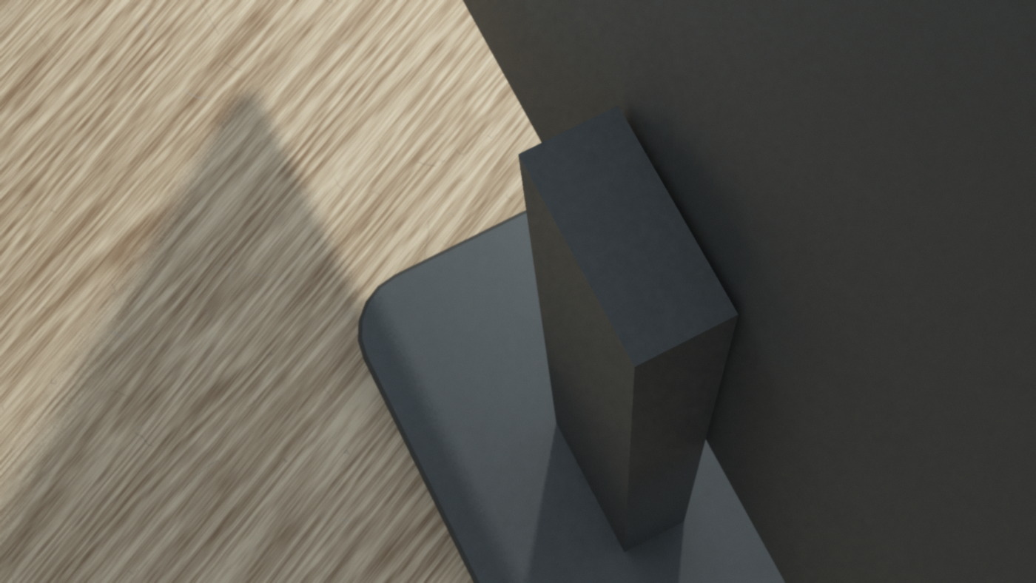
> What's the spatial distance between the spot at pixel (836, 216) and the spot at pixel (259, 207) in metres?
0.437
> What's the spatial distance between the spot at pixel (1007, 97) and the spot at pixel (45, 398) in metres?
0.530
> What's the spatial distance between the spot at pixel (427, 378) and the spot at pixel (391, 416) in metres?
0.020
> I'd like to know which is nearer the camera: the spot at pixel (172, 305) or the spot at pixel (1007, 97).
spot at pixel (1007, 97)
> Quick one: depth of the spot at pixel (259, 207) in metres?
0.666
